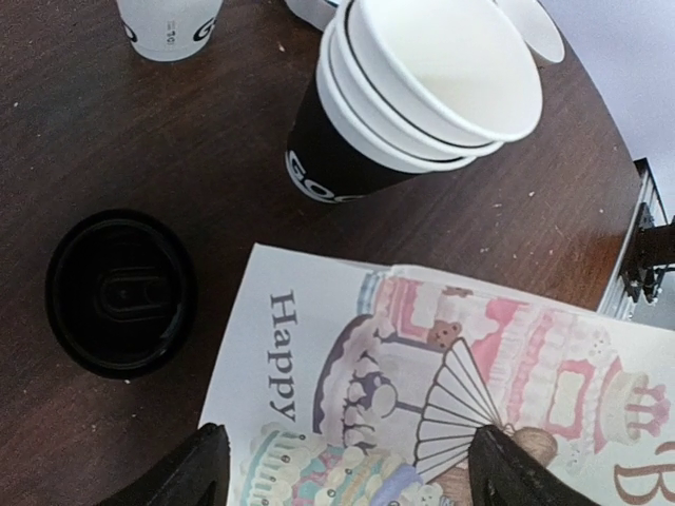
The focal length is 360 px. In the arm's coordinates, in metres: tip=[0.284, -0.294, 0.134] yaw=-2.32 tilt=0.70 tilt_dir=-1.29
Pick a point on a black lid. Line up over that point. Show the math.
Black lid: at (120, 274)
Spot straight below the gripper: (269, 380)
Offset right in the picture ~ -0.091 m
Offset up in the picture ~ 0.058 m
Picture right, in the arm's axes = (cos(yaw), sin(yaw)) = (cos(-2.32), sin(-2.32)) = (-0.681, -0.732)
Picture up, in the arm's axes = (-sin(yaw), cos(yaw)) = (0.732, -0.681)
Move = offset right * picture right + offset up * picture up = -0.091 * (-0.681, -0.732) + 0.058 * (0.732, -0.681) = (0.104, 0.027) m
New position = tip + move = (0.284, -0.294) + (0.104, 0.027) = (0.388, -0.267) m
Length of the move = sqrt(0.104**2 + 0.027**2) = 0.107 m
Already lined up (within 0.02 m)? 0.107 >= 0.02, so no
